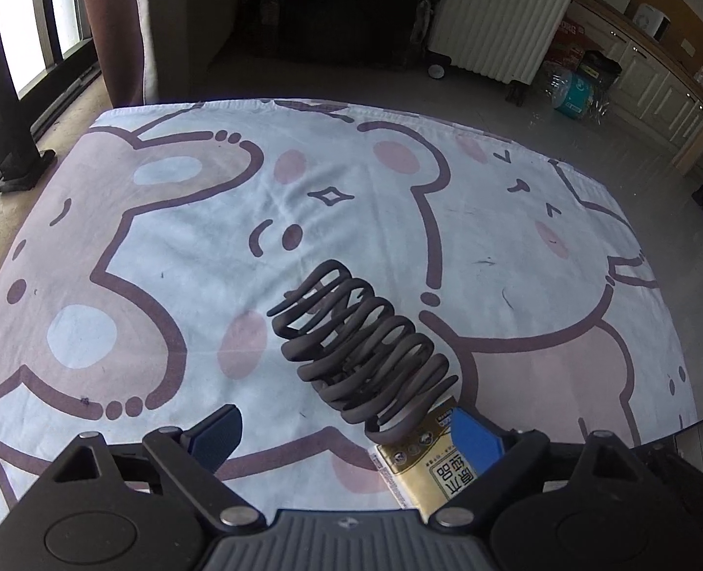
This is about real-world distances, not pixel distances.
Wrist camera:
Distance (the spot at pixel column 348, row 90, the spot at pixel column 331, row 423) = 80.5 cm
additional distance the spot at pixel column 464, row 201 beyond the spot at pixel column 564, row 463 = 25.2 cm
depth diff the spot at pixel column 348, row 90 - the spot at pixel column 33, row 363 = 60.6 cm
distance the spot at pixel column 328, row 160 to the spot at pixel column 287, row 461 = 25.8 cm
the spot at pixel column 287, row 461 camera range = 18.0 cm
sensor-to-spot at pixel column 328, row 160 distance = 32.7 cm
depth reading for the spot at pixel column 331, row 423 = 19.6 cm
the spot at pixel column 564, row 463 → the spot at pixel column 464, row 201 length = 28.7 cm
